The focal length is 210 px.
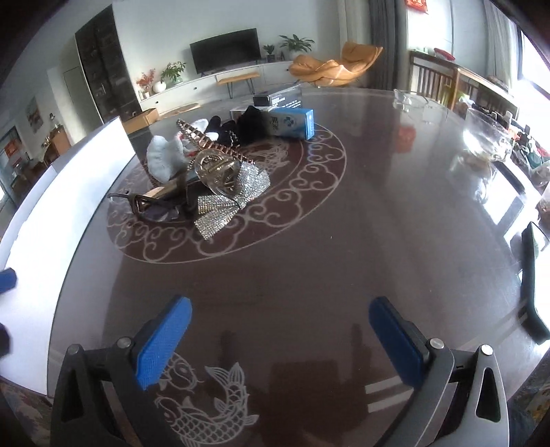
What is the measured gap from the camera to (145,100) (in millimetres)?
2152

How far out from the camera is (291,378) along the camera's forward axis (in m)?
0.12

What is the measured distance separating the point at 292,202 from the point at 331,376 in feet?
0.55

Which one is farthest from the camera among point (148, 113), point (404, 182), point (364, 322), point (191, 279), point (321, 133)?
point (148, 113)

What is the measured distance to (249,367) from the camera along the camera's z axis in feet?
0.42

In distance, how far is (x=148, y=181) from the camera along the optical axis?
0.967ft

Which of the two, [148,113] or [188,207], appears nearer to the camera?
[188,207]

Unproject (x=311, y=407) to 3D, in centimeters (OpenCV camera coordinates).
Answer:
(2.3, 11.3, 10.7)

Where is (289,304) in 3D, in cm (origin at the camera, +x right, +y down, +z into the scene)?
(0.9, 5.1, 15.6)

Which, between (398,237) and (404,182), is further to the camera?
(404,182)

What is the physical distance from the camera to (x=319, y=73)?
1400mm

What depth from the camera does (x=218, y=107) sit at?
0.46 m

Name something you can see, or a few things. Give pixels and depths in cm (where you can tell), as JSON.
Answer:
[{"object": "dark round table", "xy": [309, 224], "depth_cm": 20.1}, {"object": "glittering silver bow", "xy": [222, 202], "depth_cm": 19.6}, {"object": "blue box", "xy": [291, 123], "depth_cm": 28.5}, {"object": "glass bowl", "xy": [485, 137]}, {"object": "white cloth", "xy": [164, 158], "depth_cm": 23.2}]

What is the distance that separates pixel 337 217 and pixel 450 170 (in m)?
0.22

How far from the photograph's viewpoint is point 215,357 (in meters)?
0.14

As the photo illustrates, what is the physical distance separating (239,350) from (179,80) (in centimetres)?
327.8

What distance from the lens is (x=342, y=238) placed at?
7.35 inches

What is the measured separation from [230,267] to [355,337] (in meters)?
0.12
